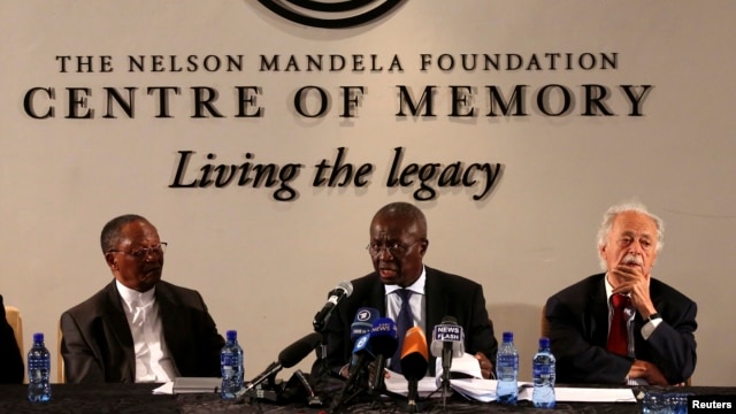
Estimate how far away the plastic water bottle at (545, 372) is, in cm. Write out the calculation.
Edge pixels: (544, 337), (544, 408)
Actual size across the line of sight ~ 23.8 cm
Apparent size = 408 - 337 = 71 px
Focal length ~ 2160 px
Distance from the camera = focal length * actual size / apparent size = 2160 * 23.8 / 71 = 724.1 cm
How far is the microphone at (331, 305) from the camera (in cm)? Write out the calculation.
Edge pixels: (350, 282), (313, 329)
Actual size across the line of sight ~ 19.2 cm
Apparent size = sqrt((350 - 313)**2 + (329 - 282)**2) = 60 px
Distance from the camera = focal length * actual size / apparent size = 2160 * 19.2 / 60 = 691.2 cm
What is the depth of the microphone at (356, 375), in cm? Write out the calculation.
Edge pixels: (368, 333), (338, 413)
Actual size across the line of sight ~ 27.5 cm
Apparent size = sqrt((368 - 338)**2 + (413 - 333)**2) = 85 px
Distance from the camera = focal length * actual size / apparent size = 2160 * 27.5 / 85 = 698.8 cm
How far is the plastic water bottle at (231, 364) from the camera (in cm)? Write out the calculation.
Edge pixels: (231, 329), (231, 398)
Actual size across the line of sight ~ 23.9 cm
Apparent size = 398 - 329 = 69 px
Distance from the camera = focal length * actual size / apparent size = 2160 * 23.9 / 69 = 748.2 cm
